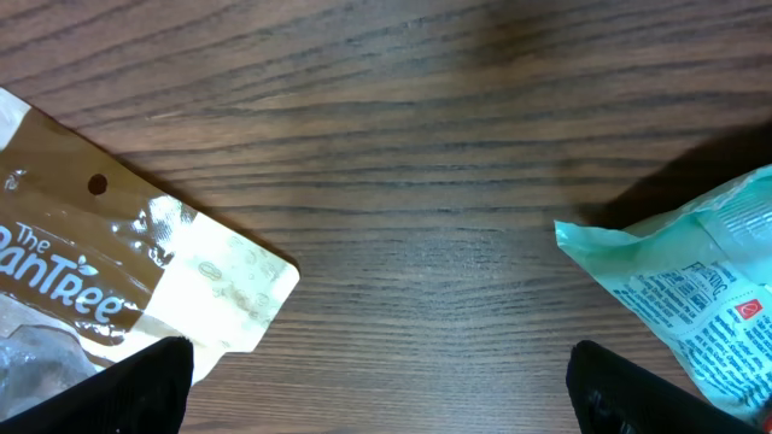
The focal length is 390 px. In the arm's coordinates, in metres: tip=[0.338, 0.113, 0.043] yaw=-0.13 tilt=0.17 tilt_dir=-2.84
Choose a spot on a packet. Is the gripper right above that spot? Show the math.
Packet: pixel (129, 273)
Spot straight below the gripper: (404, 246)
Gap right in the image ≈ -0.108 m
Gap up in the image ≈ -0.018 m
Image right, in the arm's axes = (cos(yaw), sin(yaw)) = (cos(-0.13), sin(-0.13)) = (0.992, -0.130)
Image up, in the arm's axes = (-sin(yaw), cos(yaw)) = (0.130, 0.992)
Move = gap right × image right + gap up × image up = -0.108 × (0.992, -0.130) + (-0.018) × (0.130, 0.992) = (-0.109, -0.004) m
New position = tip + move = (0.338, 0.113) + (-0.109, -0.004) = (0.229, 0.109) m
Distance to move = √((-0.109)² + (-0.004)²) = 0.109 m
Lined up (within 0.02 m)? 0.109 ≥ 0.02, so no
